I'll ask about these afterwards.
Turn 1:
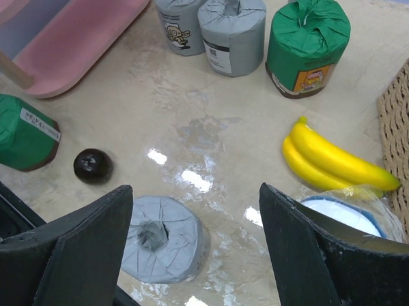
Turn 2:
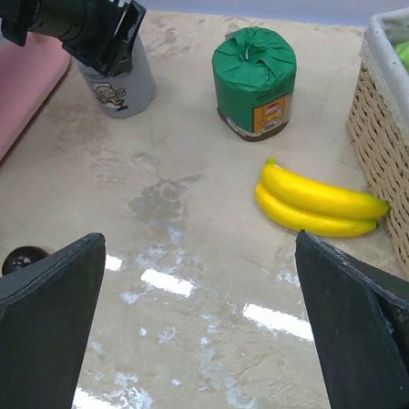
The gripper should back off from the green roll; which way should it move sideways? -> left
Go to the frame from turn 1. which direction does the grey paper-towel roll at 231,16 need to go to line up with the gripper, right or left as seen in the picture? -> left
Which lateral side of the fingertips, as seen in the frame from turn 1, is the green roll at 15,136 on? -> left
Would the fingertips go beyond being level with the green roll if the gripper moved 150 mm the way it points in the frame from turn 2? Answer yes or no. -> No
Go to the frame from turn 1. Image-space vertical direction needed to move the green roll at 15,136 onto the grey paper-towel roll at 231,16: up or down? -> up
